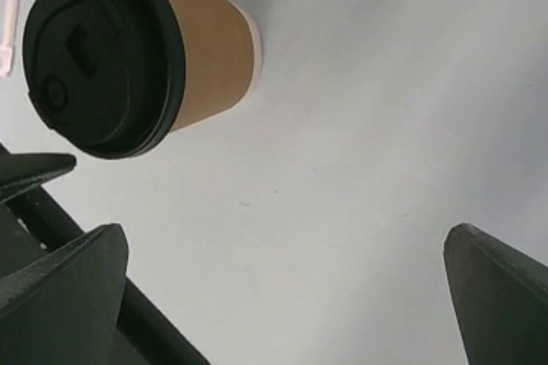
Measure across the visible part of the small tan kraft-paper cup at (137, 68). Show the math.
Actual span ≈ 10.8 cm
Edge pixels: (24, 30), (235, 102)
Span in pixels = sqrt((235 - 24)^2 + (102 - 30)^2) = 223 px
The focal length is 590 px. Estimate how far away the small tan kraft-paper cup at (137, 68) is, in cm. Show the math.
Depth = focal length * actual span / span in pixels = 590 * 10.8 / 223 = 28.6 cm
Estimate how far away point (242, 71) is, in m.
0.32
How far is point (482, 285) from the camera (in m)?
0.12
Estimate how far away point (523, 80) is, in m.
0.26
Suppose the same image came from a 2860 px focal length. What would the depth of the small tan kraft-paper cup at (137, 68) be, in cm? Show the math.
Depth = focal length * actual span / span in pixels = 2860 * 10.8 / 223 = 138.5 cm
